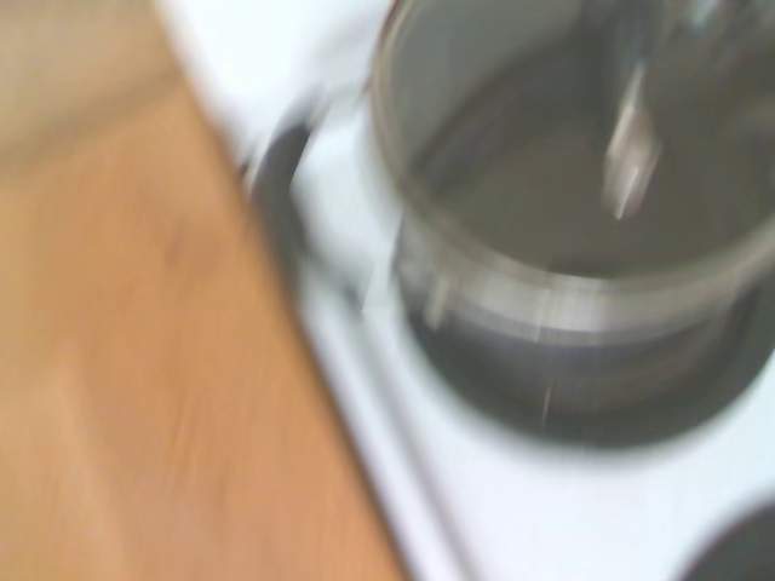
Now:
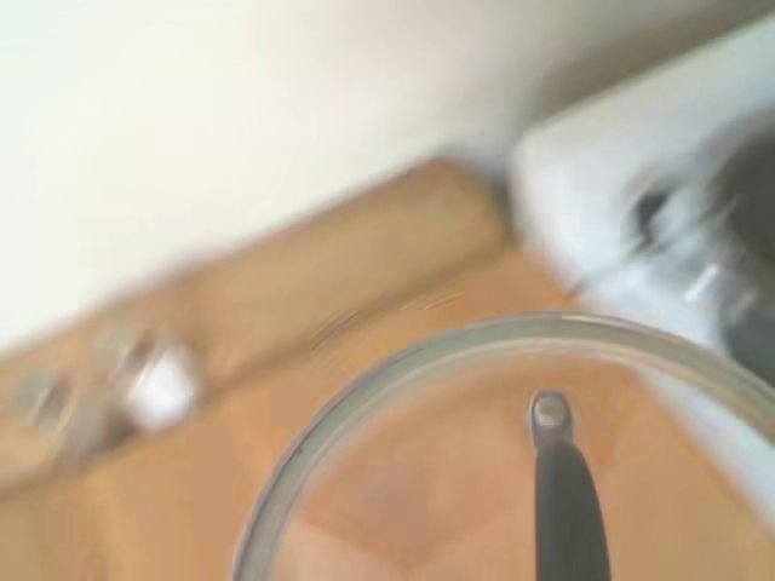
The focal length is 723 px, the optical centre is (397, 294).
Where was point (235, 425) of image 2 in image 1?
out of view
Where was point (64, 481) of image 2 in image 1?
out of view
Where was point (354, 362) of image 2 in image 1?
out of view
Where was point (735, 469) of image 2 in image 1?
[362, 409]
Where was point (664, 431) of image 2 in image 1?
[288, 356]
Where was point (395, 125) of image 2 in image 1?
out of view
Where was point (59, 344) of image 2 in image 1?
out of view
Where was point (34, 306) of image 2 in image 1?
out of view
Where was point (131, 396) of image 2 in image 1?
out of view
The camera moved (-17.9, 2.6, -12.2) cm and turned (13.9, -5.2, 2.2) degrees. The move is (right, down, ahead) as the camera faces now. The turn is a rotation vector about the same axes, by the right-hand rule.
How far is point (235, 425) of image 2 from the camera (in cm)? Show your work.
Same point in image 1: out of view, so can't triangulate
Estimated depth ≈ 49.3 cm
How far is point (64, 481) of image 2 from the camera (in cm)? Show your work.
Same point in image 1: out of view, so can't triangulate
Estimated depth ≈ 49.2 cm
